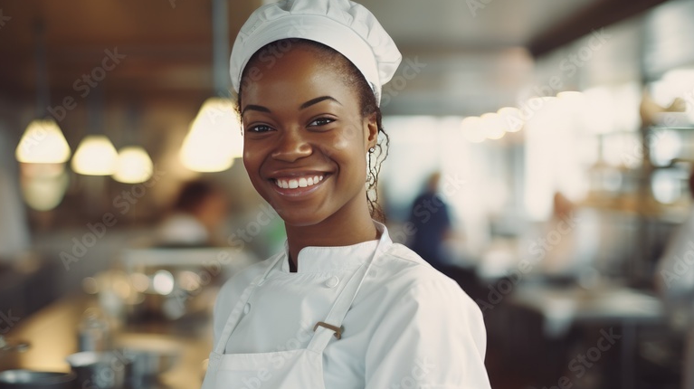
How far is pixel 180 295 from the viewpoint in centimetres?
400

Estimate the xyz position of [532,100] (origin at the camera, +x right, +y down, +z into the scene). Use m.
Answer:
(2.34, -1.18, 9.67)

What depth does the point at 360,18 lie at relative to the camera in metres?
1.27

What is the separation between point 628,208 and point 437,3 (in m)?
2.18

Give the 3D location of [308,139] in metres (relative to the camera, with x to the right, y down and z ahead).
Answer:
(-0.06, -0.09, 1.20)

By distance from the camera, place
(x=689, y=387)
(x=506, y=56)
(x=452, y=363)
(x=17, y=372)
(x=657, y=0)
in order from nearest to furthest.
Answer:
(x=452, y=363) < (x=17, y=372) < (x=689, y=387) < (x=657, y=0) < (x=506, y=56)

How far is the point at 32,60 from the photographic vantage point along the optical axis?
20.0ft

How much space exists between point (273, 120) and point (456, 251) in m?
7.39

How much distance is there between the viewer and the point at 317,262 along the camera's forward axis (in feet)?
4.27

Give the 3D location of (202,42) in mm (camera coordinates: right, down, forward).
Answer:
(-1114, -1166, 5769)

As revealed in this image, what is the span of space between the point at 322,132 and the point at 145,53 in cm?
527

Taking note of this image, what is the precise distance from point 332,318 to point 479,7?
4025 mm

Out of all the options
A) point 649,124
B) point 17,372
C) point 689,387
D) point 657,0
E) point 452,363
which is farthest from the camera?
point 649,124

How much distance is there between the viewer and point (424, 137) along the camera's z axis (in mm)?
11639

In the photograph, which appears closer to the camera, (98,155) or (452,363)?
(452,363)

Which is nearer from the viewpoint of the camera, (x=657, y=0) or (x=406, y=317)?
(x=406, y=317)

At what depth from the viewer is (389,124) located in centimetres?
1151

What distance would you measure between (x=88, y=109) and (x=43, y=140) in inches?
231

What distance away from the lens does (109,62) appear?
6628 millimetres

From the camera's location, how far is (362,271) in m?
1.25

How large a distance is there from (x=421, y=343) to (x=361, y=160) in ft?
1.07

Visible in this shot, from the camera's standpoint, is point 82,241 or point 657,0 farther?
point 82,241

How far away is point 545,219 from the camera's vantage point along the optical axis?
10.9 m
